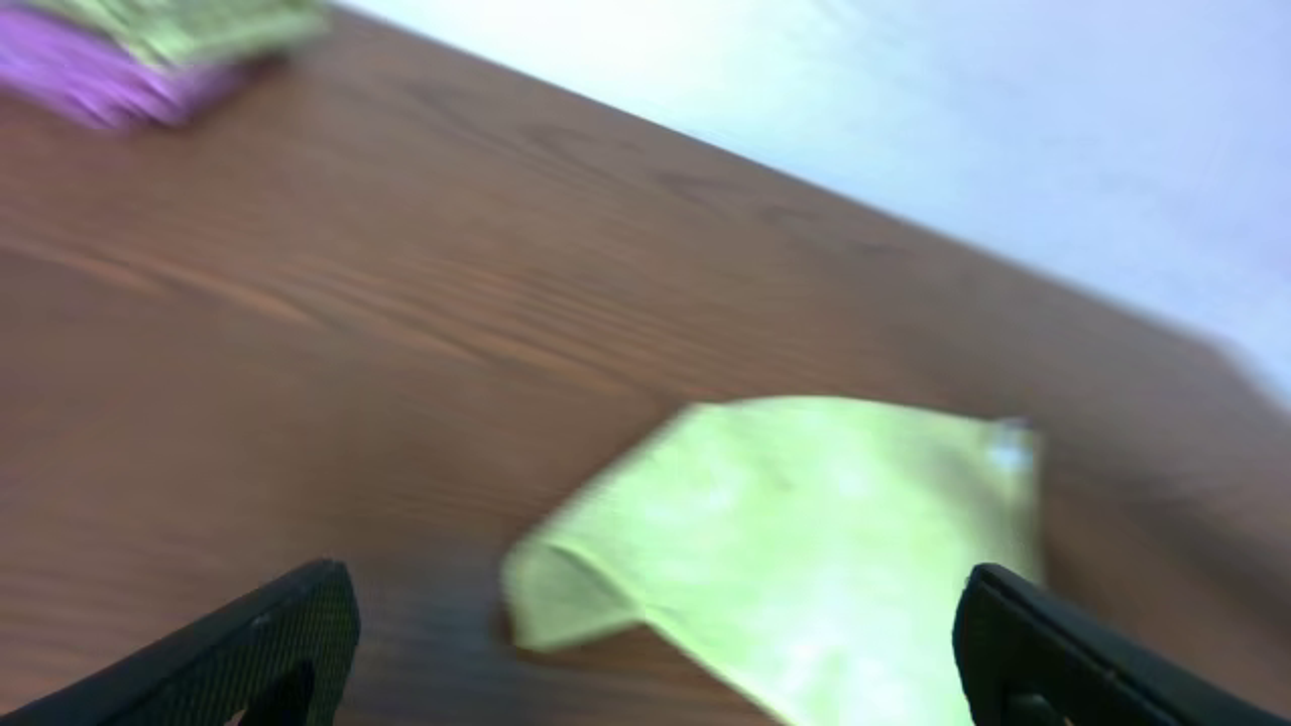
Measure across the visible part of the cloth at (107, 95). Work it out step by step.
True span: about 3.8 cm
Edge pixels: (100, 126), (120, 50)
Span in pixels = sqrt((120 - 100)^2 + (126 - 50)^2) = 79 px
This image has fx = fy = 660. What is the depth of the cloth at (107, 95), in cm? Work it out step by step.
Distance = focal length * true span / span in pixels = 660 * 3.8 / 79 = 31.7 cm
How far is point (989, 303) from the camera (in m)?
0.64
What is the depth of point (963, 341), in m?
0.56
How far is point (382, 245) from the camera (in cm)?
34.4
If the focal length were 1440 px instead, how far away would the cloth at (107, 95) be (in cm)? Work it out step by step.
Distance = focal length * true span / span in pixels = 1440 * 3.8 / 79 = 69.3 cm
